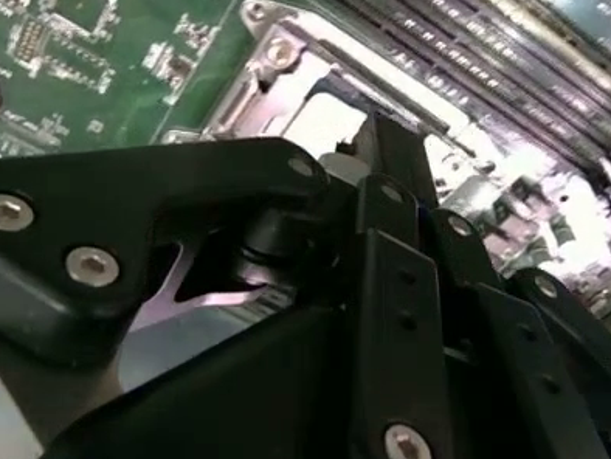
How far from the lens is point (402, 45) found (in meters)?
0.184

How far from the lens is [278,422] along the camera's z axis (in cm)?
7.2

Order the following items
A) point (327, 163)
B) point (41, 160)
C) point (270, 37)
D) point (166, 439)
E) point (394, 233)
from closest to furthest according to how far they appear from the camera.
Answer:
1. point (166, 439)
2. point (41, 160)
3. point (394, 233)
4. point (327, 163)
5. point (270, 37)

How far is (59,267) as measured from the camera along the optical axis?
0.242ft

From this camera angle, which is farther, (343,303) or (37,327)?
(343,303)

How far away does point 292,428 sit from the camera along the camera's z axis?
7.2cm

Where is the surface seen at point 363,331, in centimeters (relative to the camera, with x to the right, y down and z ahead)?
(0.8, 1.3, 8.0)

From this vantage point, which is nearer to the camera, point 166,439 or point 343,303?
point 166,439

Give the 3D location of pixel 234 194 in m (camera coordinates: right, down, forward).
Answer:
(-0.011, -0.006, 0.101)

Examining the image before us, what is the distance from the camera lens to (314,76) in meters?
0.187

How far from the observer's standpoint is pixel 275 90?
0.629 ft

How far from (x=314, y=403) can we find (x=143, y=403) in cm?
2.1

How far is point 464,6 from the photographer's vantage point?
0.175 meters

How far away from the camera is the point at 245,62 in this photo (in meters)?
0.190

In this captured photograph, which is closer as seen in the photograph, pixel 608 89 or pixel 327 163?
pixel 327 163

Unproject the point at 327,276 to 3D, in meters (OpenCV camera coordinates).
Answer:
(0.004, 0.008, 0.108)

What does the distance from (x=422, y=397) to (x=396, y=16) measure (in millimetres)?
135

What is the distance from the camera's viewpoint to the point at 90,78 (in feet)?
0.667

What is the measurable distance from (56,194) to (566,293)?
0.095 m

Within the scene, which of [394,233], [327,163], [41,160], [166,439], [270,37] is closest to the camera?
[166,439]

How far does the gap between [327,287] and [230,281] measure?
0.019m

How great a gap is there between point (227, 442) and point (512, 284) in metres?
0.073

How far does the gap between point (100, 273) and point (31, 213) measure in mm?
13
